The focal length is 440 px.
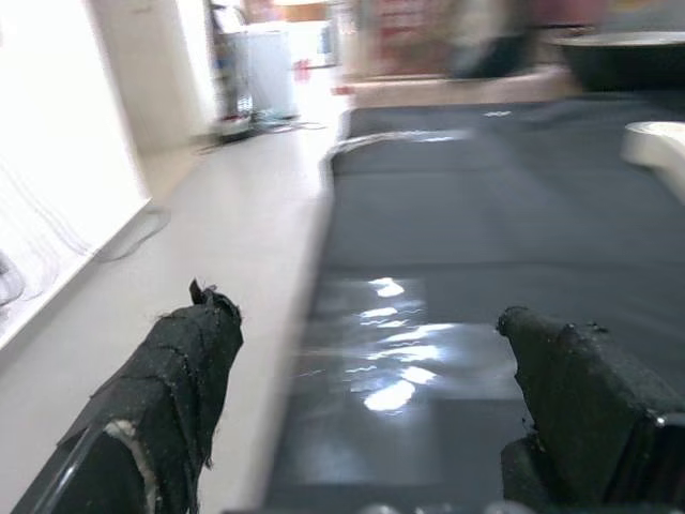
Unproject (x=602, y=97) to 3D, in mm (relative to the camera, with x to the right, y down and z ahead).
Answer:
(443, -276, 760)

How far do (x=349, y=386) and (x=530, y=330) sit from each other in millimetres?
159

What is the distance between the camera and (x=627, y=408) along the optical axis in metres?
0.064

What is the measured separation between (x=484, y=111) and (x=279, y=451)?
2.249ft

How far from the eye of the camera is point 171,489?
0.068m

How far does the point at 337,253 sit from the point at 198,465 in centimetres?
27.4

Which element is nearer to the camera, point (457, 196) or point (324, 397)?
point (324, 397)

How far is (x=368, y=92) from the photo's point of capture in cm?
106.5

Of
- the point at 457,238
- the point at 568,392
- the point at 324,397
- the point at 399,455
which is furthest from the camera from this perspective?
the point at 457,238

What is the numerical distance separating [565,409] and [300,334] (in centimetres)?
21.0

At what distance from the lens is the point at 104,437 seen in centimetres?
5.7

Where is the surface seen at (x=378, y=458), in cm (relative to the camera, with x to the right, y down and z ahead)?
(1.4, 9.2, 19.7)

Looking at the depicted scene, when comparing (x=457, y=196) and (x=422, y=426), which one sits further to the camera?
(x=457, y=196)

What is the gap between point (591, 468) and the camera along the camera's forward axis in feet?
0.230

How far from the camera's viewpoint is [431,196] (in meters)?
0.430

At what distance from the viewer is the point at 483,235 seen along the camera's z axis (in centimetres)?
35.8

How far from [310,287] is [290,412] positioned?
0.112 m

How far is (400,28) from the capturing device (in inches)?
40.30

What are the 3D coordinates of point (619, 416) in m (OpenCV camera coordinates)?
(0.041, 0.024, 0.065)

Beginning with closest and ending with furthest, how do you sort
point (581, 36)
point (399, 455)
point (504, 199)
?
point (399, 455), point (504, 199), point (581, 36)

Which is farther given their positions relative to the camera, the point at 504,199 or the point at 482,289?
the point at 504,199

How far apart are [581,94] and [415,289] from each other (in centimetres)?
68.8

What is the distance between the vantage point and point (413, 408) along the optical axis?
22.1 centimetres
